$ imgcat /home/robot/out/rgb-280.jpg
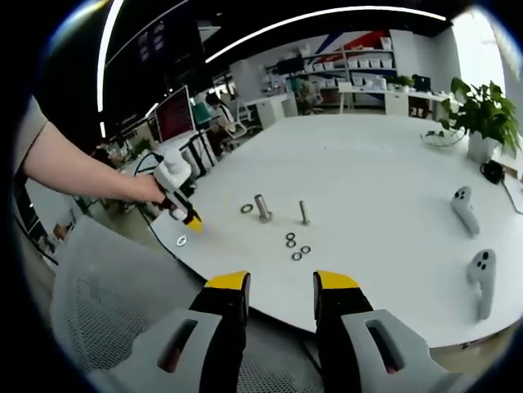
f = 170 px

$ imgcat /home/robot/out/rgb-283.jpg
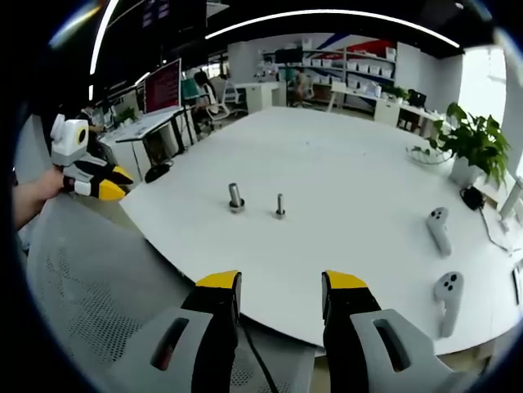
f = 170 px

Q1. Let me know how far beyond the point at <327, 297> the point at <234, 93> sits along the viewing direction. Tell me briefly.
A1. Close to 355.9 cm.

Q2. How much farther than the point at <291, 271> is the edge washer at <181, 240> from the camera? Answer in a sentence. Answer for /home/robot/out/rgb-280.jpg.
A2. Depth difference is 14.2 cm.

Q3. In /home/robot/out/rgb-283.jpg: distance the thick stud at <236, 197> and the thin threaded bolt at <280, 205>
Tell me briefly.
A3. ~9.6 cm

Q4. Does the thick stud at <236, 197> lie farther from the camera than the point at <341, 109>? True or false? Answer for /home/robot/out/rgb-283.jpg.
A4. False.

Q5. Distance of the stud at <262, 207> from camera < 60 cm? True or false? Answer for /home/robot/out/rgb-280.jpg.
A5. True.

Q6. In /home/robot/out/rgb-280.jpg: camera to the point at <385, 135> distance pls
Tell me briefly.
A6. Close to 62.7 cm.

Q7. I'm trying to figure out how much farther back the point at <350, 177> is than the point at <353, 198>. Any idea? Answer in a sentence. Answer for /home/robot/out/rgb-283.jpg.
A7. The point at <350, 177> sits 6.8 cm further back.

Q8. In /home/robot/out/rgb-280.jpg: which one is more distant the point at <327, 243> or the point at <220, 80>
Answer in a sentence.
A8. The more distant is the point at <220, 80>.

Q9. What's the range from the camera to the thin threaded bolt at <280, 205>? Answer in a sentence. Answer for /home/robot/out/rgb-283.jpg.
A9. It's roughly 35.0 cm from the lens.

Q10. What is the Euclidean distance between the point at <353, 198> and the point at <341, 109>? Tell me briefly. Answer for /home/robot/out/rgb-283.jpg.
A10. Best guess: 484.1 cm.

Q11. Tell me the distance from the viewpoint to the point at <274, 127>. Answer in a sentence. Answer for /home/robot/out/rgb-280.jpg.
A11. It's 109.9 cm away.

